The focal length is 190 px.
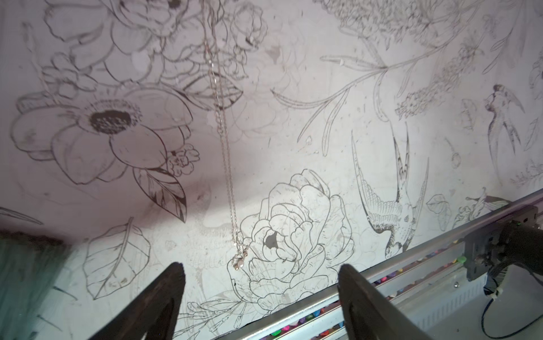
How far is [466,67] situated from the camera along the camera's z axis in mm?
243

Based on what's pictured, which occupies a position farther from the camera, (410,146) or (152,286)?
(410,146)

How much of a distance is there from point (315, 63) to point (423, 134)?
169 millimetres

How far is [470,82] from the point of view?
9.82 inches

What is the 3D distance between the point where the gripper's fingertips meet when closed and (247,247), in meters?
0.081

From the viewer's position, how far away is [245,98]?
0.507 ft

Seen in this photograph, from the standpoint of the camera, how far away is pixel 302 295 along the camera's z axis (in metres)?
0.202

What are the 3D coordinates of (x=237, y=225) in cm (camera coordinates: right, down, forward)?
(-2.2, 4.8, 16.7)

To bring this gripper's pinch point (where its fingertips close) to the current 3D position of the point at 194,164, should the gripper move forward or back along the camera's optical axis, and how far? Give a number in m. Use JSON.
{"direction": "forward", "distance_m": 0.053}

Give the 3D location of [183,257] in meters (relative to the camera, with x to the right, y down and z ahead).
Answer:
(-0.065, 0.069, 0.155)

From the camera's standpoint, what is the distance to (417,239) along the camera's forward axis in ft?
0.839

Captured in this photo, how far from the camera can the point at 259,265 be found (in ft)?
0.589

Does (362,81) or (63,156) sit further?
(362,81)

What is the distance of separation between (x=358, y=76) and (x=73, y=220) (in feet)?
0.848

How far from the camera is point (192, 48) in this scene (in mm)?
137

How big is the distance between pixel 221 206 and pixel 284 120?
0.291 ft

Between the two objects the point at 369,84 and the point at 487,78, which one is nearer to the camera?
the point at 369,84

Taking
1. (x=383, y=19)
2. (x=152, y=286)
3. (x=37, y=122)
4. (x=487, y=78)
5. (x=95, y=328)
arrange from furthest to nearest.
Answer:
(x=487, y=78) → (x=383, y=19) → (x=95, y=328) → (x=37, y=122) → (x=152, y=286)

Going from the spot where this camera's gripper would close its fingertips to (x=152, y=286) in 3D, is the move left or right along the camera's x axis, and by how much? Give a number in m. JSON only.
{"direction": "left", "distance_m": 0.042}

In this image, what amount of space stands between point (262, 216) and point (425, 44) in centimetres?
25.5

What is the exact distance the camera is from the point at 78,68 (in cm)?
11.8

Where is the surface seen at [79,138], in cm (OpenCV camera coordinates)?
(-11.8, -1.7, 12.3)

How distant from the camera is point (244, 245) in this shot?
0.172m

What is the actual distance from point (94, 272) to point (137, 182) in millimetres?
67

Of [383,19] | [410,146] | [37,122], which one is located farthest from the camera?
[410,146]

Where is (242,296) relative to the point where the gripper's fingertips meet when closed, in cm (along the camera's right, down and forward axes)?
(-1.9, 6.4, 8.3)

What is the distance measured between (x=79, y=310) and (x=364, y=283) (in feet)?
0.620
